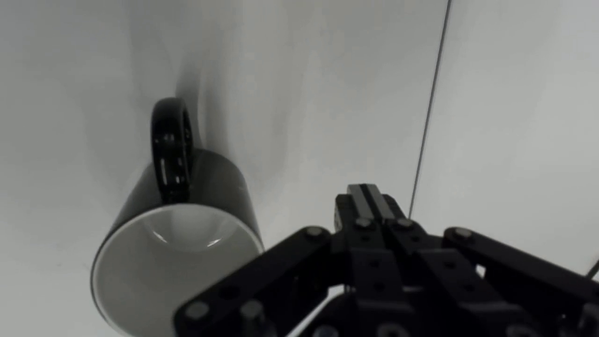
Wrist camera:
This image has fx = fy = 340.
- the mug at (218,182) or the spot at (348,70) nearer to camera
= mug at (218,182)
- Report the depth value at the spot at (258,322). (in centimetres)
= 8.4
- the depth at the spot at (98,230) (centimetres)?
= 24.7
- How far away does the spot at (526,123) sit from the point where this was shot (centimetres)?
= 30.1
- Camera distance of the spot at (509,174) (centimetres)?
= 31.7
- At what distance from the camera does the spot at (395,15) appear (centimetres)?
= 24.6
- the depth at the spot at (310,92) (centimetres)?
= 25.0
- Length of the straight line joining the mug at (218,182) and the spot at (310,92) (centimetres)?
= 9.9
